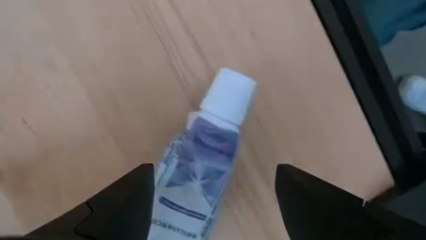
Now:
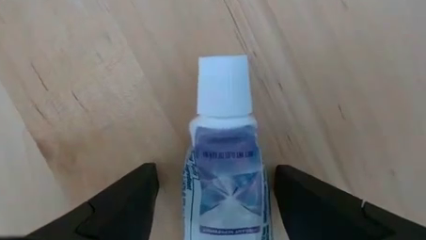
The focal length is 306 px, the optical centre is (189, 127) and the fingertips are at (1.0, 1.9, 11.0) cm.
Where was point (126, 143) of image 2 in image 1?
[73, 161]
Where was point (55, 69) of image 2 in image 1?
[3, 97]
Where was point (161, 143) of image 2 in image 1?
[108, 164]
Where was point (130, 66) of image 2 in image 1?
[76, 93]
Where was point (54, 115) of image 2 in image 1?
[2, 139]
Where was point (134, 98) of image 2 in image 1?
[81, 122]
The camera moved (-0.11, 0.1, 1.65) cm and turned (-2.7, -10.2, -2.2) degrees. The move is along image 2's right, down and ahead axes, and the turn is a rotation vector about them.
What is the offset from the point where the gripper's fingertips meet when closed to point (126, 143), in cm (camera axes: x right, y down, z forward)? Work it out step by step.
Same point in image 1: (73, 161)
Lens distortion: small
Corrected for the turn = (73, 161) rotated by (2.7, 10.2, 2.2) degrees = (131, 142)
Parallax in x = 131 - 126 = 5 px, too small to triangulate
Depth ≈ 10.1 cm
Right of the camera = (x - centre x) · depth / focal length = (126 - 189) · 10.1 / 306 = -2.1 cm
Down from the camera = (y - centre y) · depth / focal length = (143 - 127) · 10.1 / 306 = 0.5 cm
From the fingertips = (right, down, depth) - fingertips = (-2.1, 0.5, 10.1) - (1.0, 1.9, 11.0) = (-3.1, -1.4, -0.9) cm
If I closed now, would that point be between the fingertips? maybe
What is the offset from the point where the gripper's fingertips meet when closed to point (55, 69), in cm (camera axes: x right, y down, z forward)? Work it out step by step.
Same point in image 1: (3, 97)
Lens distortion: small
Corrected for the turn = (3, 97) rotated by (2.7, 10.2, 2.2) degrees = (72, 80)
Parallax in x = 72 - 55 = 17 px
Pixels from centre = 72 - 189 = -117 px
Depth = (focal length · move right - pixels from centre · move ahead) / parallax = (306 · (-0.11) - (-117) · 1.65) / 17 = (-33.66 - (-193.05)) / 17 = 159.39 / 17 = 9.4 cm
Right of the camera = (x - centre x) · depth / focal length = (55 - 189) · 9.4 / 306 = -4.1 cm
Down from the camera = (y - centre y) · depth / focal length = (69 - 127) · 9.4 / 306 = -1.8 cm
From the fingertips = (right, down, depth) - fingertips = (-4.1, -1.8, 9.4) - (1.0, 1.9, 11.0) = (-5.1, -3.7, -1.6) cm
If I closed now, would that point be between the fingertips? no
